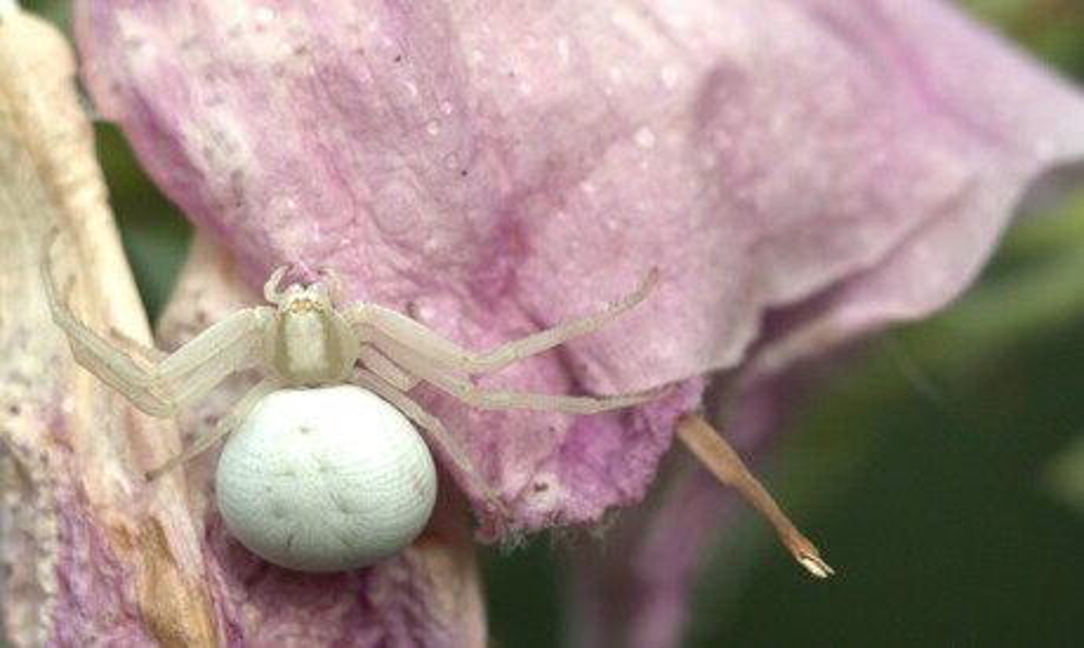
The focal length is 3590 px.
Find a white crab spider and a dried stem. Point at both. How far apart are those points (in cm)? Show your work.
White crab spider: at (319, 420), depth ≈ 11.8 cm
Dried stem: at (748, 488), depth ≈ 12.3 cm
Gap across the image ≈ 1.5 cm
Depth gap = 12.3 - 11.8 = 0.5 cm
Total distance = sqrt(gap across the image^2 + depth gap^2) = sqrt(1.5^2 + 0.5^2) = 1.6 cm
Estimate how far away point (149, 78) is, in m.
0.122
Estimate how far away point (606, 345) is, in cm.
12.5
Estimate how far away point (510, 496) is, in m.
0.121
